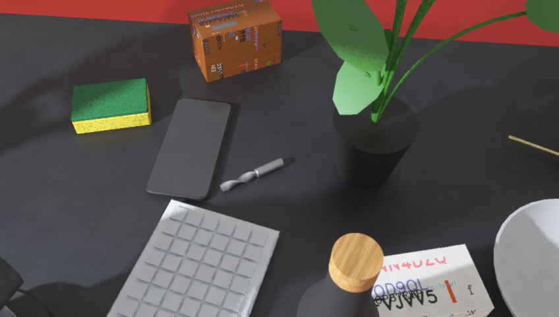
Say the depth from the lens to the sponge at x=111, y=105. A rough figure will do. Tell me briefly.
64 centimetres from the camera.
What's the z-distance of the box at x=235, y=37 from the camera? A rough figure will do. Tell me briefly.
Roughly 67 centimetres from the viewpoint.
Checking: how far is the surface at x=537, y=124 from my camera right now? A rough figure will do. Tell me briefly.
About 68 centimetres.
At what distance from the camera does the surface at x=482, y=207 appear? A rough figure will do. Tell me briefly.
I'd say 59 centimetres.
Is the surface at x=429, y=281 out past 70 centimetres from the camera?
no
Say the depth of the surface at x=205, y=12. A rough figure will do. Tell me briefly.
Looks like 69 centimetres.
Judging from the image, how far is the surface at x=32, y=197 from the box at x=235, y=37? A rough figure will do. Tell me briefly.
My estimate is 32 centimetres.
